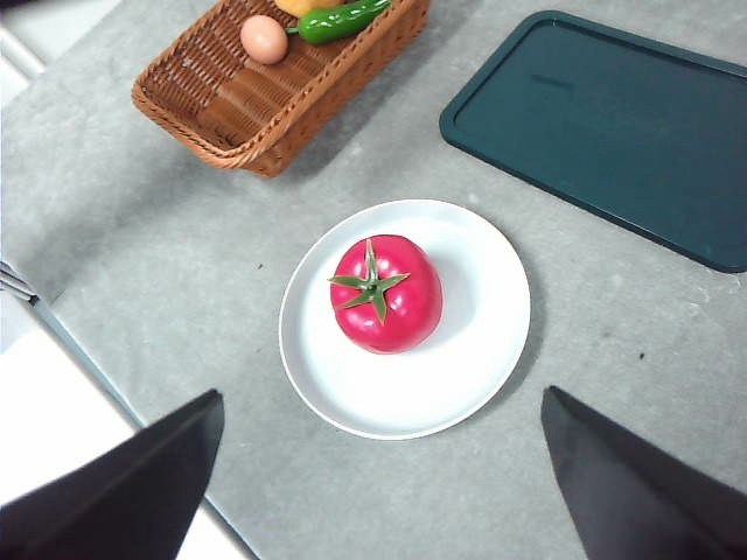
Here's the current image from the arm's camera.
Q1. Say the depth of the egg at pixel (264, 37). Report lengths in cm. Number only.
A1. 52.0

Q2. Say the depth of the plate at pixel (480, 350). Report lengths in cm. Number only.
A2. 36.4

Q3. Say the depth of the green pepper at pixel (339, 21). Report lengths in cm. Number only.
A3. 50.8

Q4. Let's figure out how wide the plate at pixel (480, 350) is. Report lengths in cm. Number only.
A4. 18.4

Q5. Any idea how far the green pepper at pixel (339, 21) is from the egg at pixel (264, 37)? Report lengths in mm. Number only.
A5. 76

